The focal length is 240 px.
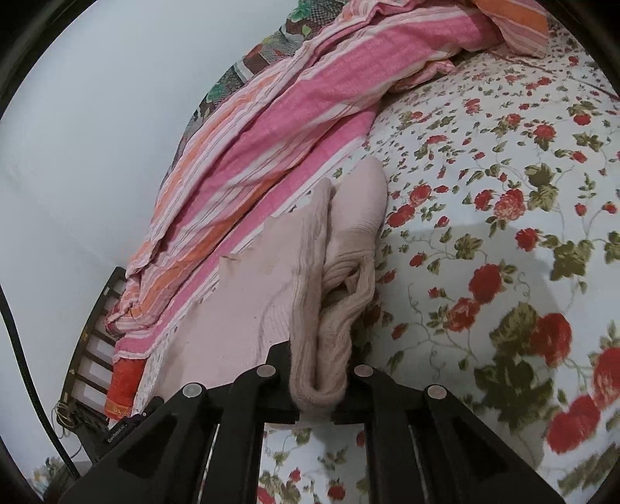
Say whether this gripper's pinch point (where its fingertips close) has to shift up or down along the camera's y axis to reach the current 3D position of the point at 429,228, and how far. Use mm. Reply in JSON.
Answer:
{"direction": "up", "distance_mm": 58}

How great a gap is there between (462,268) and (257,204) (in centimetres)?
39.5

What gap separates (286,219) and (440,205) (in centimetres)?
20.7

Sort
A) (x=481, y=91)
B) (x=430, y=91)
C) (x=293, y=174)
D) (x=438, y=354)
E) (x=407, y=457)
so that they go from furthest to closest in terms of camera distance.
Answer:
(x=293, y=174) > (x=430, y=91) > (x=481, y=91) > (x=438, y=354) > (x=407, y=457)

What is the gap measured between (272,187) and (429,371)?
401mm

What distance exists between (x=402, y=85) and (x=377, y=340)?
0.376 metres

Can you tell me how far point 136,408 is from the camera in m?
0.501

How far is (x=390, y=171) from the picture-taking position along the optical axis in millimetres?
209

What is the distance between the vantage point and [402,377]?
90 mm

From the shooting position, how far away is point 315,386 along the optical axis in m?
0.076

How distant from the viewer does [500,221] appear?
0.092 m

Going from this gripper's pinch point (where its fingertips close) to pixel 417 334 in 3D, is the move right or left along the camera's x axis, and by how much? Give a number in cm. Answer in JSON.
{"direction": "right", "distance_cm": 4.5}

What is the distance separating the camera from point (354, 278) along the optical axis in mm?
124

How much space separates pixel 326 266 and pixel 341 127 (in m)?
0.302

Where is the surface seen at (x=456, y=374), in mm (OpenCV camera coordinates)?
(55, 43, 74)

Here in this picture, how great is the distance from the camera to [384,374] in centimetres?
7.9

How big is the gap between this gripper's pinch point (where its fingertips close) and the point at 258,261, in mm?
171

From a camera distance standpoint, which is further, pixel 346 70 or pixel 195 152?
pixel 195 152

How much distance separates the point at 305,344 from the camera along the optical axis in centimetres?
8.8

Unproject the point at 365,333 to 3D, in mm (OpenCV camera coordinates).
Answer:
(27, 37, 121)

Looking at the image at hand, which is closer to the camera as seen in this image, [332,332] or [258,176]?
[332,332]

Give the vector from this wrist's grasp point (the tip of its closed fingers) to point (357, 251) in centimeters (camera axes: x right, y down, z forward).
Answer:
(2.2, -4.4, 0.2)

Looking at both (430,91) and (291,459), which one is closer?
(291,459)

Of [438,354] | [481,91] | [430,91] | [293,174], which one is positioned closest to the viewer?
[438,354]

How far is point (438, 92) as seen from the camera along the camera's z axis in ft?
0.745

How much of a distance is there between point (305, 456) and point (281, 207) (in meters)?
0.332

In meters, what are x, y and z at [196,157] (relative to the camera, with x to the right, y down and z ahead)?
(-0.227, -0.203, 0.384)
